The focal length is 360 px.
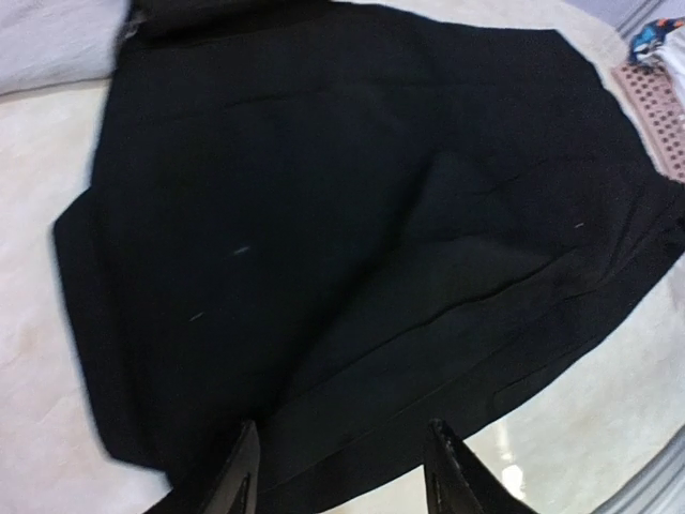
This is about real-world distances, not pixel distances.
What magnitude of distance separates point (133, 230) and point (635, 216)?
18.91 inches

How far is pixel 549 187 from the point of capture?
0.950ft

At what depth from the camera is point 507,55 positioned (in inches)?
13.51

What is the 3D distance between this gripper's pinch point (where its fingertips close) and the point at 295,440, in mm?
105

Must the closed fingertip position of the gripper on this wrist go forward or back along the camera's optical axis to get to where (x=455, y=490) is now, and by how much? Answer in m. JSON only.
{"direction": "back", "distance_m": 0.029}

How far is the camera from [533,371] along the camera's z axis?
232 millimetres

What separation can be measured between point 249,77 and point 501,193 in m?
0.215

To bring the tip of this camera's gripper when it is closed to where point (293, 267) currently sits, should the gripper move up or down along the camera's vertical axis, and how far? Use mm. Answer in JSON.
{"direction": "up", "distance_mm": 43}

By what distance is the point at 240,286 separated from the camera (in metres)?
0.199

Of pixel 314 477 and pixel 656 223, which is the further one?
pixel 656 223

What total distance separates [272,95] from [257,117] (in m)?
0.023

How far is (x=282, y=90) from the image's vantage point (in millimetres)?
248

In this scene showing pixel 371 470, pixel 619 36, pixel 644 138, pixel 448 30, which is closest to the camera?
pixel 371 470

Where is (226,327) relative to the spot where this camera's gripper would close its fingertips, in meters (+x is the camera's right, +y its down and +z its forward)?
(-0.062, -0.011, 0.097)

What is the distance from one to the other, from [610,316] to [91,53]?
488 mm

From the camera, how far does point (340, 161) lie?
0.794ft

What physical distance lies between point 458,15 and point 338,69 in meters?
0.210

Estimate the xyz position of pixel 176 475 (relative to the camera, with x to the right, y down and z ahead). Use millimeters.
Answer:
(-90, 123, 160)

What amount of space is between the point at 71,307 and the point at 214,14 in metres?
0.233

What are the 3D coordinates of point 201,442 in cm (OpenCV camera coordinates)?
(-7.4, 10.3, 16.8)

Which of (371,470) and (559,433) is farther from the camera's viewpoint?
(559,433)

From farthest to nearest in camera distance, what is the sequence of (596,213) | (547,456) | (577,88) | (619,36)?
(619,36)
(577,88)
(596,213)
(547,456)

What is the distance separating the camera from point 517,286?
0.807 ft

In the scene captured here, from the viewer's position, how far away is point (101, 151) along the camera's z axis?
196mm

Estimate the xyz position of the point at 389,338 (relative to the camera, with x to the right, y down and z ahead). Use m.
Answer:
(0.029, 0.052, 0.212)

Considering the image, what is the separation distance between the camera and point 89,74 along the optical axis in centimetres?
20.9
